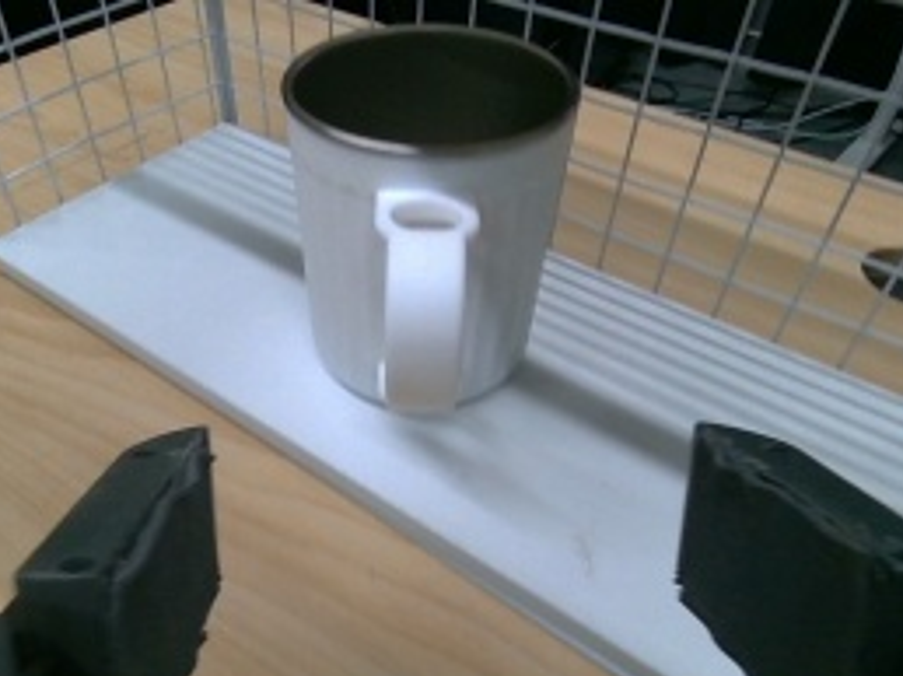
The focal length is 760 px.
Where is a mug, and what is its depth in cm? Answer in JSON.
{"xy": [428, 106], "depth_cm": 26.5}
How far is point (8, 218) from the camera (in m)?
0.382
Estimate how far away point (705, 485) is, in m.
0.093
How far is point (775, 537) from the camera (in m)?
0.080
